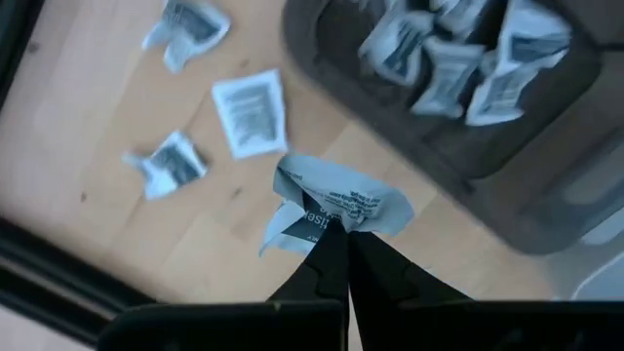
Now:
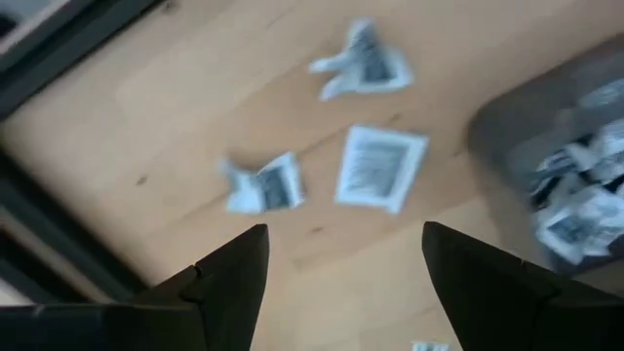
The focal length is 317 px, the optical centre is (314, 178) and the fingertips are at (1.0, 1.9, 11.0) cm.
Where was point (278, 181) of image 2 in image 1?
[178, 157]
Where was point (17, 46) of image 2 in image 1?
out of view
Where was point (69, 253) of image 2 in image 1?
[58, 276]
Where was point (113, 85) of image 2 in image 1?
[29, 118]
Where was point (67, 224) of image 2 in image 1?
[49, 253]
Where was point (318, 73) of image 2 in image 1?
[151, 48]
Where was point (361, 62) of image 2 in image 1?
[178, 25]
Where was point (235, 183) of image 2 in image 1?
[146, 172]
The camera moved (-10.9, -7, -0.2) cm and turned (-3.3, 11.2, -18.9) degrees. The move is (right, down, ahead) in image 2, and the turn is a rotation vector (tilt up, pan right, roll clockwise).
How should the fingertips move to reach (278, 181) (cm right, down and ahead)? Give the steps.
Same point in image 1: (178, 157)
Lens distortion: small
Corrected for the turn = (178, 157) rotated by (3.3, -11.2, 18.9) degrees = (116, 76)
Shift in x = 116 - 278 = -162 px
Pixels from centre = 116 - 314 = -198 px
Depth = (focal length * move right - pixels from centre * move ahead) / shift = (317 * (-10.9) - (-198) * (-0.2)) / (-162) = (-3455.3 - 39.6) / (-162) = -3494.9 / (-162) = 21.6 cm
Right of the camera = (x - centre x) * depth / focal length = (278 - 314) * 21.6 / 317 = -2.5 cm
Down from the camera = (y - centre y) * depth / focal length = (181 - 178) * 21.6 / 317 = 0.2 cm
From the fingertips = (right, down, depth) - fingertips = (-2.5, 0.2, 21.6) - (1.0, 1.9, 11.0) = (-3.5, -1.7, 10.6) cm
Would the fingertips close on that exact spot? no
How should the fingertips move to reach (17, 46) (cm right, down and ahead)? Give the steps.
Same point in image 1: out of view, so can't triangulate
Depth by eye: about 16.7 cm
Right of the camera: about -15.9 cm
Down from the camera: about -7.1 cm
From the fingertips = (right, down, depth) - fingertips = (-15.9, -7.1, 16.7) - (1.0, 1.9, 11.0) = (-16.9, -9.0, 5.7) cm
Would the fingertips close on that exact spot? no
